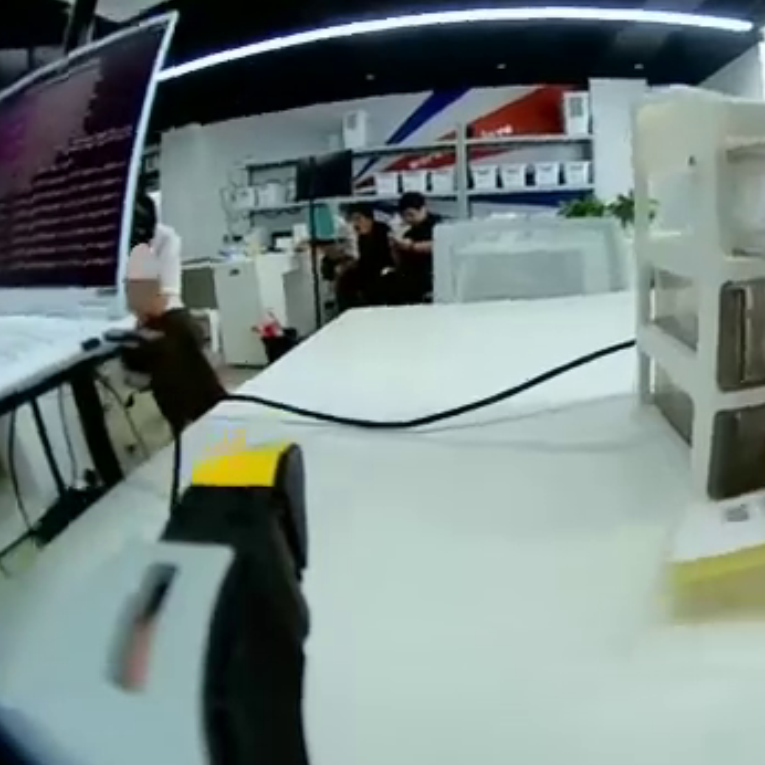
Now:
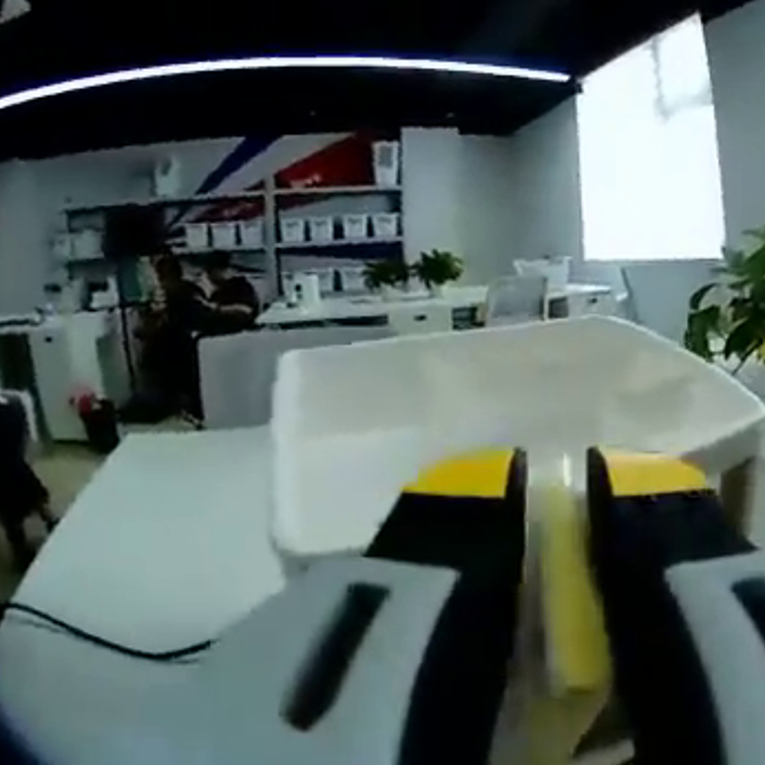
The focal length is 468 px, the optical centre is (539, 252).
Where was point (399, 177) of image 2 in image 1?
[589, 127]
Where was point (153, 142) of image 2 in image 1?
[338, 100]
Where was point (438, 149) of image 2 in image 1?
[628, 99]
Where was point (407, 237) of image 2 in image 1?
[599, 184]
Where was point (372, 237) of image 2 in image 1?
[563, 184]
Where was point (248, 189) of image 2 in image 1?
[439, 139]
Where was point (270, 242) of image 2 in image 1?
[462, 188]
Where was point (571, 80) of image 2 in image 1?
[754, 29]
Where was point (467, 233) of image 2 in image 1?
hidden
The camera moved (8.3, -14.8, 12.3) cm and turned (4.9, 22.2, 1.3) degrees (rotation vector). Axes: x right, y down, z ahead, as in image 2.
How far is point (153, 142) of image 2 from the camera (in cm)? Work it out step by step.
Same point in image 1: (338, 100)
Lens distortion: too large to triangulate
Depth by eye ≈ 360.1 cm
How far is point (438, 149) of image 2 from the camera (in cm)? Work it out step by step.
Same point in image 1: (628, 99)
Lens distortion: too large to triangulate
Depth by eye ≈ 525.1 cm
